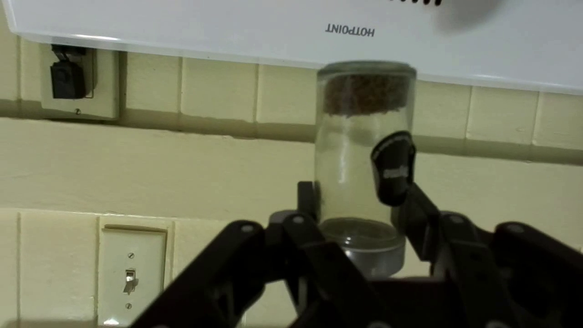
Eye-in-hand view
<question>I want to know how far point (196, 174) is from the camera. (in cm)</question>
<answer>It's 36.2 cm away.</answer>
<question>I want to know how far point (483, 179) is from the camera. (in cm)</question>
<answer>It's 38.3 cm away.</answer>
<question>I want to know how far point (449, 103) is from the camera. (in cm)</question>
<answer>It's 38.7 cm away.</answer>
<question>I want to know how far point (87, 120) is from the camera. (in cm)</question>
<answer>It's 36.3 cm away.</answer>
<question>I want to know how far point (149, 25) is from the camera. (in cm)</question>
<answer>It's 30.2 cm away.</answer>
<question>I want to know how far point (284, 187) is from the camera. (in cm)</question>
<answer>It's 37.0 cm away.</answer>
